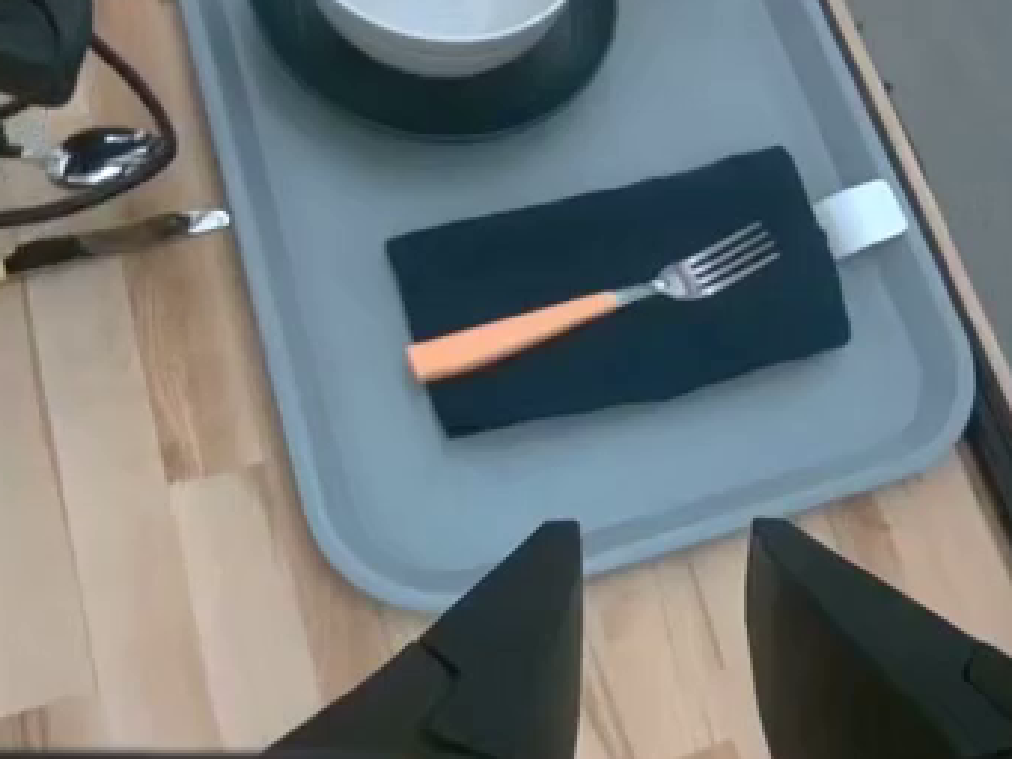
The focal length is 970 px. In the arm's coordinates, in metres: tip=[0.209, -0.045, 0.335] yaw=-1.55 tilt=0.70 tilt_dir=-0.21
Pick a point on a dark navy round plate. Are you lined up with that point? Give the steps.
Dark navy round plate: at (480, 105)
Going straight down, the gripper lands at: (441, 668)
Error right in the image ≈ 0.006 m
Error up in the image ≈ 0.276 m
Image right, in the arm's axes = (cos(yaw), sin(yaw)) = (cos(-1.55), sin(-1.55)) = (0.021, -1.000)
Image up, in the arm's axes = (-sin(yaw), cos(yaw)) = (1.000, 0.021)
Move = error right × image right + error up × image up = 0.006 × (0.021, -1.000) + 0.276 × (1.000, 0.021) = (0.276, 0.000) m
Goal = tip + move = (0.209, -0.045) + (0.276, 0.000) = (0.485, -0.045) m
Length of the move = √(0.276² + 0.000²) = 0.276 m
Lined up (within 0.02 m)? 0.276 ≥ 0.02, so no
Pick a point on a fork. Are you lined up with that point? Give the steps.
Fork: at (709, 269)
Going straight down, the gripper lands at: (441, 668)
Error right in the image ≈ 0.133 m
Error up in the image ≈ 0.207 m
Image right, in the arm's axes = (cos(yaw), sin(yaw)) = (cos(-1.55), sin(-1.55)) = (0.021, -1.000)
Image up, in the arm's axes = (-sin(yaw), cos(yaw)) = (1.000, 0.021)
Move = error right × image right + error up × image up = 0.133 × (0.021, -1.000) + 0.207 × (1.000, 0.021) = (0.210, -0.129) m
Goal = tip + move = (0.209, -0.045) + (0.210, -0.129) = (0.419, -0.174) m
Length of the move = √(0.210² + (-0.129)²) = 0.246 m
Lined up (within 0.02 m)? 0.246 ≥ 0.02, so no
